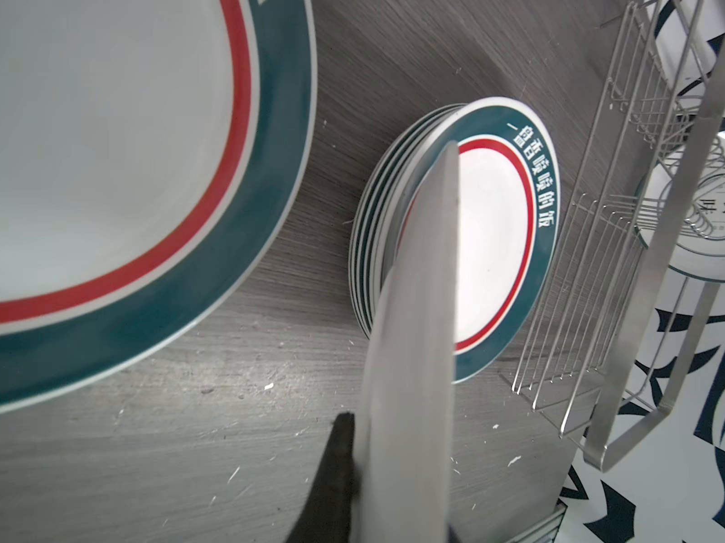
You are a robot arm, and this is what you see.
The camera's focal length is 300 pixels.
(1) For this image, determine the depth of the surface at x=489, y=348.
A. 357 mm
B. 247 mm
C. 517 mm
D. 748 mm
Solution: B. 247 mm
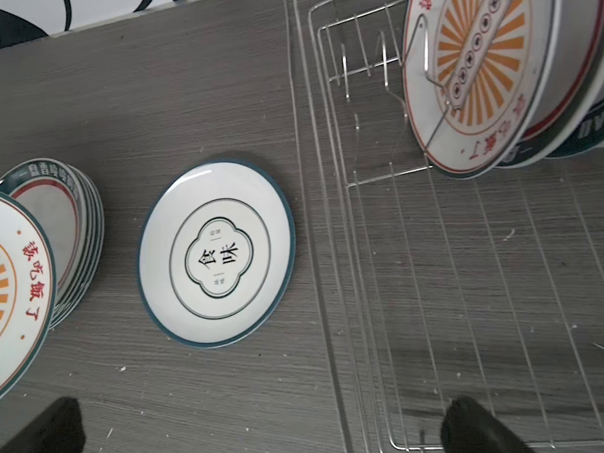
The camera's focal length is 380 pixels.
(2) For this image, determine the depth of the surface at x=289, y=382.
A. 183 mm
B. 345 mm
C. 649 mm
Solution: B. 345 mm
